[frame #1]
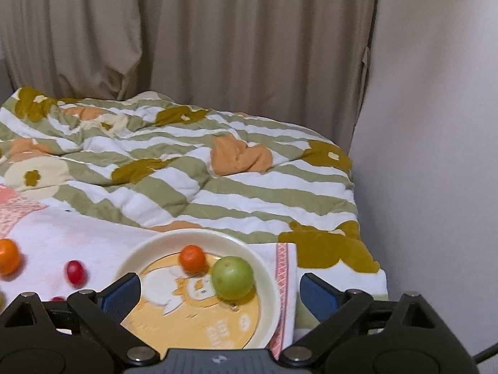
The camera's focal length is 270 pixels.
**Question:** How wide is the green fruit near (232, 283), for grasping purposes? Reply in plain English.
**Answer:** 4.9 cm or so.

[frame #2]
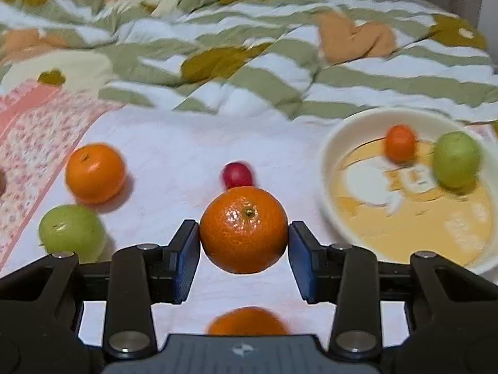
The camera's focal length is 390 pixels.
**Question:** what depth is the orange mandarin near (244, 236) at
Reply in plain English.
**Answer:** About 13.0 cm from the camera.

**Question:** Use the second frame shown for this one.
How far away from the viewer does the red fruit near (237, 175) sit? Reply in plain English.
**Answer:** 34.0 cm, roughly.

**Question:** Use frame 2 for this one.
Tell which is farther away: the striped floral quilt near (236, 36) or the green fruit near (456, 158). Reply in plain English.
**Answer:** The striped floral quilt is farther.

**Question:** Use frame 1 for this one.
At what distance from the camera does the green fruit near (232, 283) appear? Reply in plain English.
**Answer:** It's 29.8 cm away.

